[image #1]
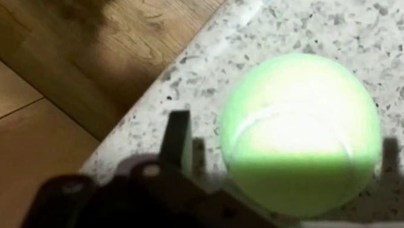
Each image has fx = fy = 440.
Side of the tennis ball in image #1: right.
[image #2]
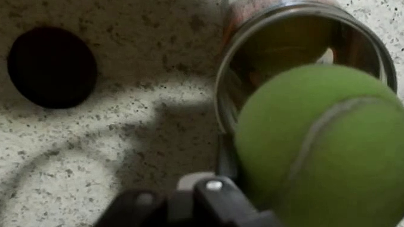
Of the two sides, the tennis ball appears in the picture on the right.
